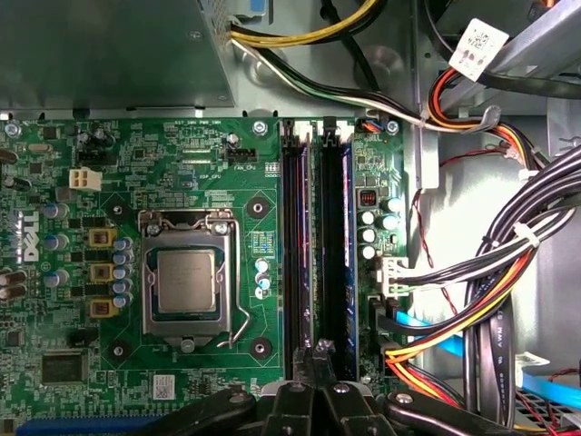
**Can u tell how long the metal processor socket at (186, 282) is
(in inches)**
About 2.9 in

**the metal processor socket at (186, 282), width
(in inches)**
About 2.0 in

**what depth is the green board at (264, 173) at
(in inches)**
About 7.7 in

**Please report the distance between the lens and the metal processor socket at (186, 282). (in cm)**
About 18.8 cm

